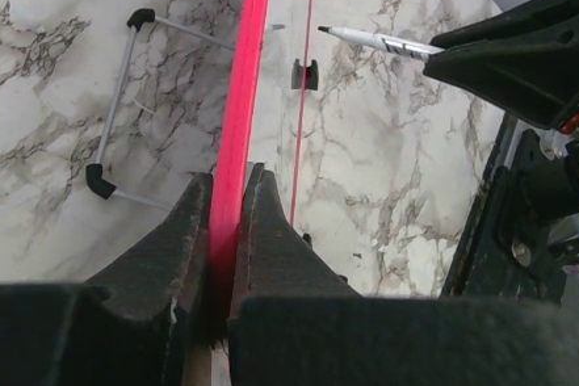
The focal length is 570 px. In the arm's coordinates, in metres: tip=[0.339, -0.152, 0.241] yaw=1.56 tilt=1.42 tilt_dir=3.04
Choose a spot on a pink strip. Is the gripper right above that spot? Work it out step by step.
Pink strip: pixel (254, 15)
Spot straight below the gripper: (31, 319)
Offset right in the picture ≈ -0.012 m (measured parallel to the ground, though from here the point appears right of the landing spot)
Offset up in the picture ≈ 0.029 m
Picture right, in the arm's axes = (cos(yaw), sin(yaw)) = (cos(1.56), sin(1.56)) = (0.011, 1.000)
Picture up, in the arm's axes = (-sin(yaw), cos(yaw)) = (-1.000, 0.011)
Move = offset right × picture right + offset up × picture up = -0.012 × (0.011, 1.000) + 0.029 × (-1.000, 0.011) = (-0.029, -0.012) m
New position = tip + move = (0.339, -0.152) + (-0.029, -0.012) = (0.310, -0.164) m
Length of the move = √((-0.029)² + (-0.012)²) = 0.031 m
Lined up (within 0.02 m)? 0.031 ≥ 0.02, so no
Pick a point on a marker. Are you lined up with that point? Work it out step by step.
Marker: pixel (416, 50)
Spot straight below the gripper: (31, 319)
Offset right in the picture ≈ 0.165 m
Offset up in the picture ≈ 0.148 m
Picture right, in the arm's axes = (cos(yaw), sin(yaw)) = (cos(1.56), sin(1.56)) = (0.011, 1.000)
Picture up, in the arm's axes = (-sin(yaw), cos(yaw)) = (-1.000, 0.011)
Move = offset right × picture right + offset up × picture up = 0.165 × (0.011, 1.000) + 0.148 × (-1.000, 0.011) = (-0.146, 0.167) m
New position = tip + move = (0.339, -0.152) + (-0.146, 0.167) = (0.193, 0.015) m
Length of the move = √((-0.146)² + 0.167²) = 0.222 m
Lined up (within 0.02 m)? 0.222 ≥ 0.02, so no
